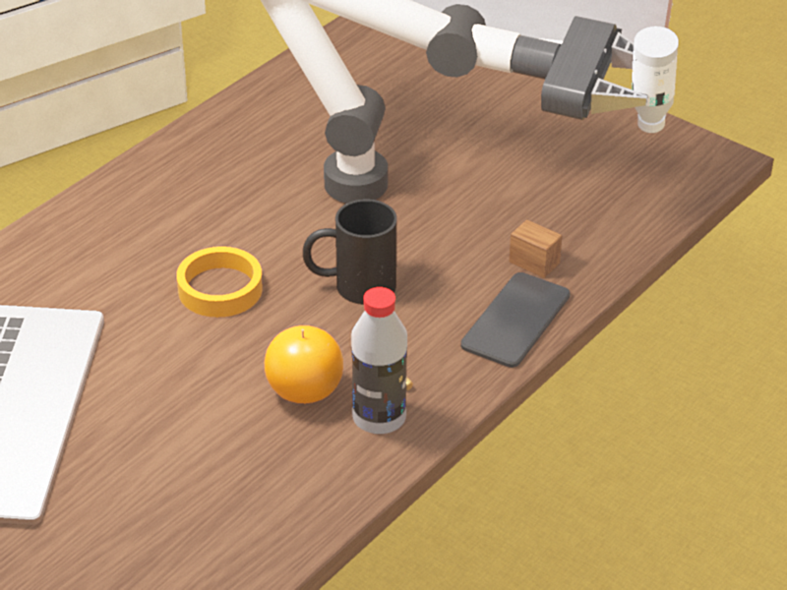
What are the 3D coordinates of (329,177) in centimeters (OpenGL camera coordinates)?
(-7.5, 13.7, -211.4)

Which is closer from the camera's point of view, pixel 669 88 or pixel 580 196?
pixel 669 88

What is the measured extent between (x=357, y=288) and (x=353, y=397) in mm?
183

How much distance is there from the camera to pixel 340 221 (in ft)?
6.465

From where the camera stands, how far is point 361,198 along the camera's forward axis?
2.115 meters

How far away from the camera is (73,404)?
1848 millimetres

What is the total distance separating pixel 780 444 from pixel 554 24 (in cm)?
75.4

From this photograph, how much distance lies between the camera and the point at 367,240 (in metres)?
1.929

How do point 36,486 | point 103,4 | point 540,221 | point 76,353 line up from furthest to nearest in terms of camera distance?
point 103,4
point 540,221
point 76,353
point 36,486

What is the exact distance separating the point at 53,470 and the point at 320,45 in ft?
1.864

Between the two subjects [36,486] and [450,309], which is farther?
[450,309]

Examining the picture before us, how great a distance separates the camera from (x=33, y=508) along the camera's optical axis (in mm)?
1737

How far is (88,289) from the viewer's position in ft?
6.576

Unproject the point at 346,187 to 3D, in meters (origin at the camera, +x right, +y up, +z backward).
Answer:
(-0.054, 0.125, -2.105)

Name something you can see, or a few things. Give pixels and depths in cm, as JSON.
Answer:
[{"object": "phone", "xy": [515, 320], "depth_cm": 195.7}, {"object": "block", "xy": [535, 249], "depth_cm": 200.6}]

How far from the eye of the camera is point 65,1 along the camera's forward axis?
3.090 metres

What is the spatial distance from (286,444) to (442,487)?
3.118 ft

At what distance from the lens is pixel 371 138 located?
2.061 meters
